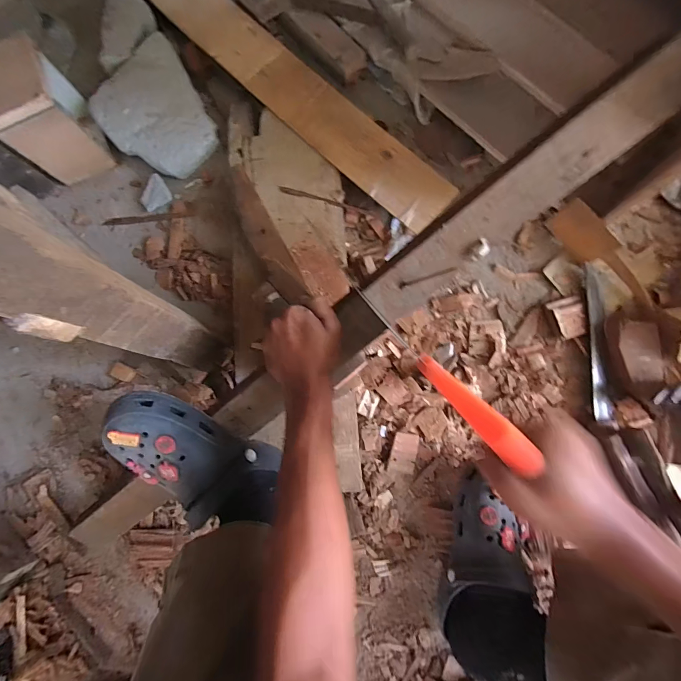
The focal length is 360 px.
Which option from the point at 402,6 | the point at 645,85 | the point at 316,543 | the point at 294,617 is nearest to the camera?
the point at 294,617

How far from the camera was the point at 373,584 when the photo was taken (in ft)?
1.764

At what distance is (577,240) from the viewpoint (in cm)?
56.9

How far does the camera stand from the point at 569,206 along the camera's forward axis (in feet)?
1.773

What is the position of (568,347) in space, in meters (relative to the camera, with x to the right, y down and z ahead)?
(0.347, 0.010, 0.561)

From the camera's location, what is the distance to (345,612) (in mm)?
272

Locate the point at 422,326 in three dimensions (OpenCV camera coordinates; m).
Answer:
(0.131, -0.023, 0.582)

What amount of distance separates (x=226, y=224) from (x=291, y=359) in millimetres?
373

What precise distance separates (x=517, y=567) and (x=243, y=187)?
0.646 m

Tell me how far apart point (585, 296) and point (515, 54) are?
39.9 cm

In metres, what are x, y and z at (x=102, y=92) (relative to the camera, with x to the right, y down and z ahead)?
(-0.417, -0.435, 0.604)

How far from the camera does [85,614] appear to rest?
0.545 meters

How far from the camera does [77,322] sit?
0.950 feet

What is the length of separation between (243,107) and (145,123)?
0.171m

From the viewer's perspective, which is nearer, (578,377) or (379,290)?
(379,290)

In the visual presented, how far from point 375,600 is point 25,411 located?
0.677 metres

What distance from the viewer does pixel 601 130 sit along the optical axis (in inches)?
14.04

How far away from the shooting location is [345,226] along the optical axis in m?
0.594

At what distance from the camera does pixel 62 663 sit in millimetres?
529

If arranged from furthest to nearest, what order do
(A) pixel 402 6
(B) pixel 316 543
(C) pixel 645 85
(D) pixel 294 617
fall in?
1. (A) pixel 402 6
2. (C) pixel 645 85
3. (B) pixel 316 543
4. (D) pixel 294 617

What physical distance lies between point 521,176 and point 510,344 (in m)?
0.278

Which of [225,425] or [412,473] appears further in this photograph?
[412,473]

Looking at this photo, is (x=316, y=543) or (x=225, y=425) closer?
(x=316, y=543)
